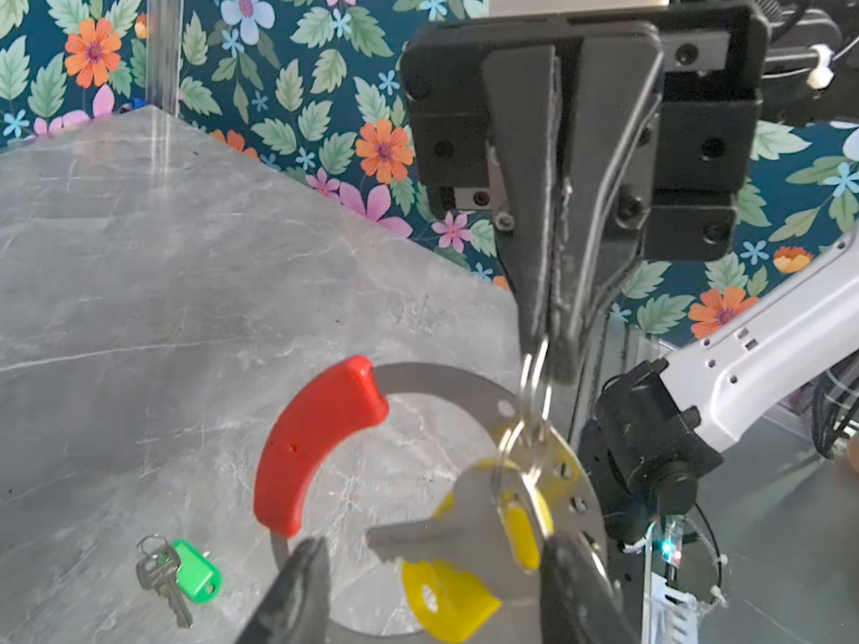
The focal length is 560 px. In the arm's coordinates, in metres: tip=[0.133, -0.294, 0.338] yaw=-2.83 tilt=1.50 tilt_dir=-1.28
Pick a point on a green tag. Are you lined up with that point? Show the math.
Green tag: at (189, 575)
Where the gripper would land if lowered vertically: below the image
Gap right in the image ≈ -0.076 m
Gap up in the image ≈ 0.164 m
Image right, in the arm's axes = (cos(yaw), sin(yaw)) = (cos(-2.83), sin(-2.83)) = (-0.952, -0.307)
Image up, in the arm's axes = (-sin(yaw), cos(yaw)) = (0.307, -0.952)
Move = gap right × image right + gap up × image up = -0.076 × (-0.952, -0.307) + 0.164 × (0.307, -0.952) = (0.123, -0.133) m
Goal = tip + move = (0.133, -0.294) + (0.123, -0.133) = (0.256, -0.427) m
Distance to move = √(0.123² + (-0.133)²) = 0.181 m
Lined up (within 0.02 m)? 0.181 ≥ 0.02, so no
